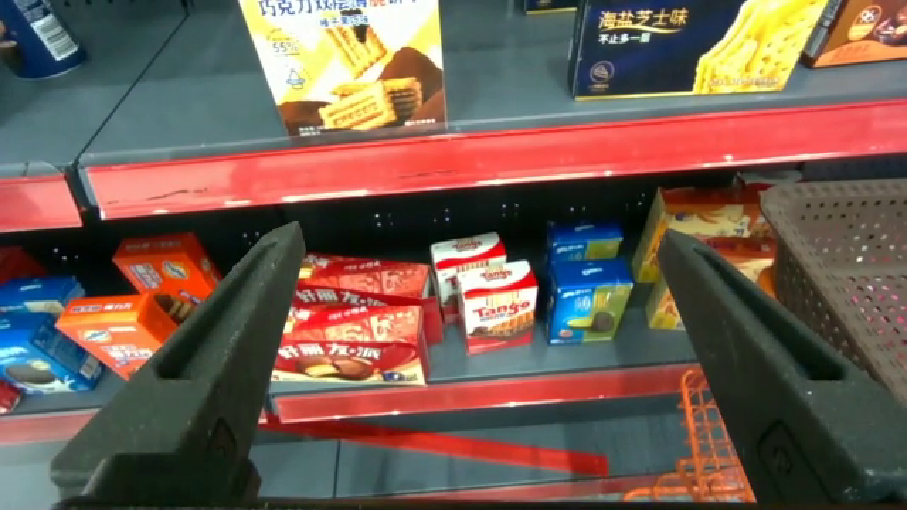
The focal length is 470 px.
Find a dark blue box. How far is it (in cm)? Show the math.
Location: (680, 41)
Edge pixels: (571, 50), (802, 50)
Size in the image = 802 - 571 = 231 px
True size ≈ 16.5 cm
Depth = focal length · true size / size in the image = 470 · 16.5 / 231 = 33.6 cm
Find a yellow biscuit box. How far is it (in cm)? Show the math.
Location: (340, 57)
Edge pixels: (262, 68), (443, 61)
Size in the image = √((443 - 262)² + (68 - 61)²) = 181 px
True size ≈ 11.2 cm
Depth = focal length · true size / size in the image = 470 · 11.2 / 181 = 29.1 cm
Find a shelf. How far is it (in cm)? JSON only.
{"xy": [424, 162], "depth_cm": 33.3}
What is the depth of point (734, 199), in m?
0.62
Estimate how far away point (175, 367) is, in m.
0.08
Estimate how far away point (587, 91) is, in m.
0.34
